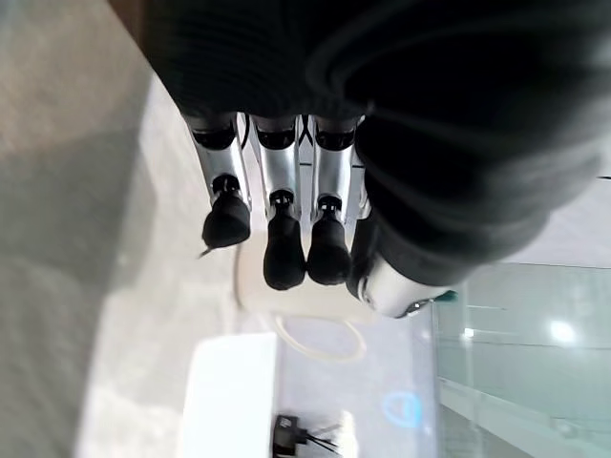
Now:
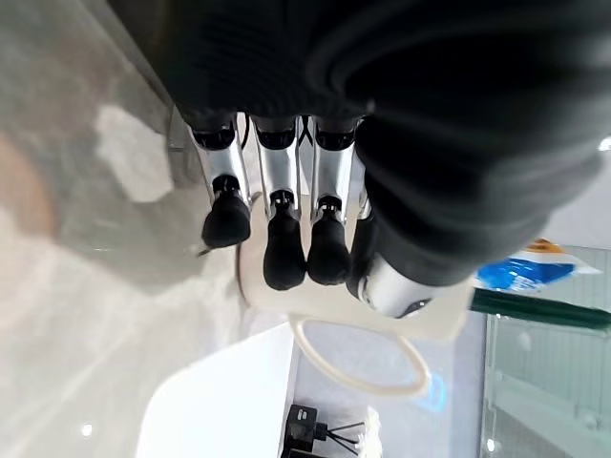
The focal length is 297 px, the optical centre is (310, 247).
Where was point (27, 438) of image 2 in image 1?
[128, 349]
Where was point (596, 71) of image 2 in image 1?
on the gripper
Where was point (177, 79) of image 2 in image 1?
on the gripper
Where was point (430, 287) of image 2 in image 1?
on the gripper
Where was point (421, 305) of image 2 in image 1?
on the gripper
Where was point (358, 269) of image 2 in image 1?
on the gripper
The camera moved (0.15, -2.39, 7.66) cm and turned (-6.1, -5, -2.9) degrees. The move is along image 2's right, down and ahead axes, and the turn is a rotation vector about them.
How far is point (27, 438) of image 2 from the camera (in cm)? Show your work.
Match in image 1: (128, 349)
Lens distortion: small
Without the rotation = (128, 349) rotated by (6.1, 5, 2.9) degrees = (163, 303)
Parallax in x = 163 − 27 = 136 px
Pixels from centre = 163 − 310 = -147 px
Depth = (focal length × move right − pixels from centre × move ahead) / parallax = (297 × 0.15 − (-147) × 7.66) / 136 = (44.55 − (-1126.02)) / 136 = 1170.57 / 136 = 8.6 cm
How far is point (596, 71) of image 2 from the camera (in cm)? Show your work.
Match in image 1: it moves with the camera, so can't triangulate
Estimated depth ≈ 3.8 cm
